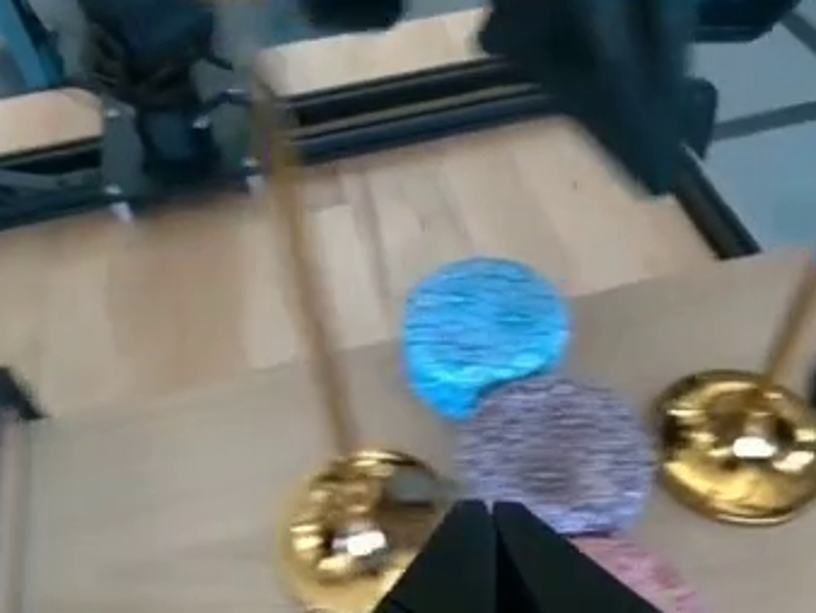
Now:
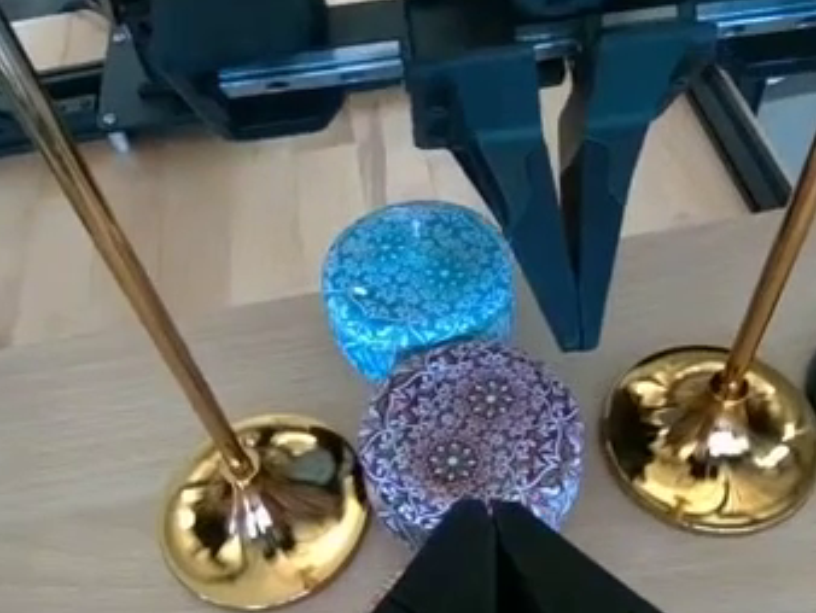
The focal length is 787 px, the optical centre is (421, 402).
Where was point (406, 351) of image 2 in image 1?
[486, 386]
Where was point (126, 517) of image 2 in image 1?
[243, 546]
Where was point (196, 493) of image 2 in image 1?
[307, 520]
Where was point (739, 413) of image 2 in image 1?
[770, 423]
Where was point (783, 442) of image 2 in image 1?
[800, 445]
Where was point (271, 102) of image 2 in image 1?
moved
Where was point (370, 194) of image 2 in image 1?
[370, 250]
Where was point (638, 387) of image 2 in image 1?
[673, 404]
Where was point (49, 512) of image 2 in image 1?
[168, 549]
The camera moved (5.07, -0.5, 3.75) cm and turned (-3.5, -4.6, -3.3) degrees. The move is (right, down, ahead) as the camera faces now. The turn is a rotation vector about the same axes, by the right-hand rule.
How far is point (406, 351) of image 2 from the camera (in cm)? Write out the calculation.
In image 1: (486, 386)
Lens distortion: small
With the camera's turn undone = (486, 386) rotated by (3.5, 4.6, 3.3) degrees = (553, 343)
Parallax in x = 553 - 406 = 147 px
Pixels from centre = 553 - 421 = 132 px
Depth = (focal length · move right - pixels from centre · move ahead) / parallax = (787 · 5.07 - 132 · 3.75) / 147 = (3990.09 - 495) / 147 = 3495.09 / 147 = 23.8 cm
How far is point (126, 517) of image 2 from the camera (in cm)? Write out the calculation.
In image 1: (243, 546)
Lens distortion: small
With the camera's turn undone = (243, 546) rotated by (3.5, 4.6, 3.3) degrees = (303, 487)
Parallax in x = 303 - 126 = 177 px
Pixels from centre = 303 - 421 = -118 px
Depth = (focal length · move right - pixels from centre · move ahead) / parallax = (787 · 5.07 - (-118) · 3.75) / 177 = (3990.09 - (-442.5)) / 177 = 4432.59 / 177 = 25.0 cm
